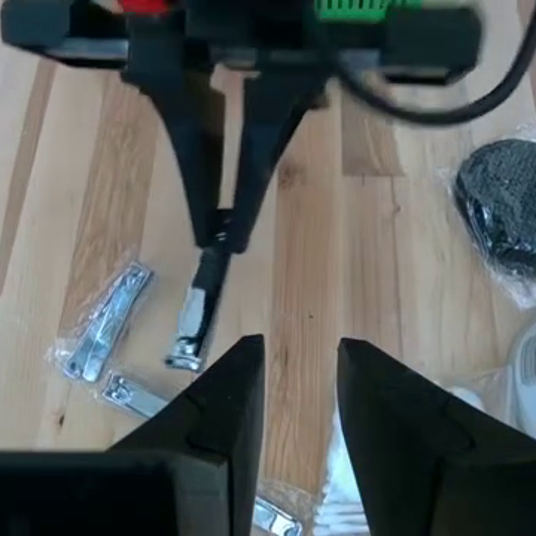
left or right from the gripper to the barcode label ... Right
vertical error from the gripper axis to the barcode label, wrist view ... 6.6 centimeters down
